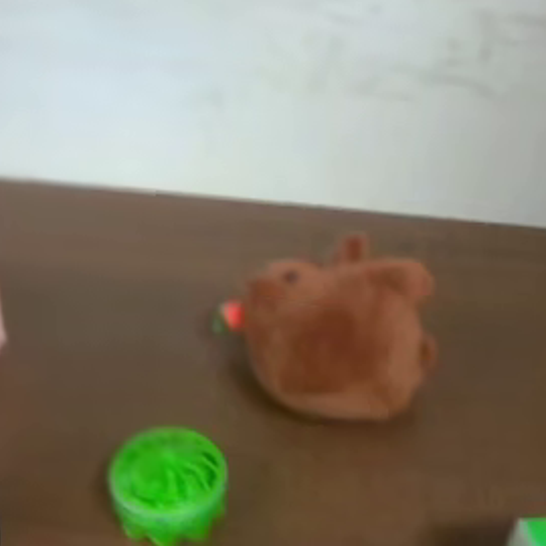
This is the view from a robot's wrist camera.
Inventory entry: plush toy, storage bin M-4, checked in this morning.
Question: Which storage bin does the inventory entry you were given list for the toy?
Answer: Bin M-4

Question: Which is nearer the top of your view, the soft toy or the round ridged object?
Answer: The soft toy is nearer the top of the view.

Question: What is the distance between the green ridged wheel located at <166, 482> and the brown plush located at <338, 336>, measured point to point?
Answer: Roughly 11.1 cm.

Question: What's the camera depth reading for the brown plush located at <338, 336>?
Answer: Somewhere near 34.5 cm.

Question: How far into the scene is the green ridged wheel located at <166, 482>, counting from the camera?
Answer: I'd estimate 29.5 cm.

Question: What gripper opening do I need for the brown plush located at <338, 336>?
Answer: I'd put it at 10.3 cm.

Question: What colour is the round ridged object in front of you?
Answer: The round ridged object is bright green.

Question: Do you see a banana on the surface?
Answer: No, there is no banana in view.

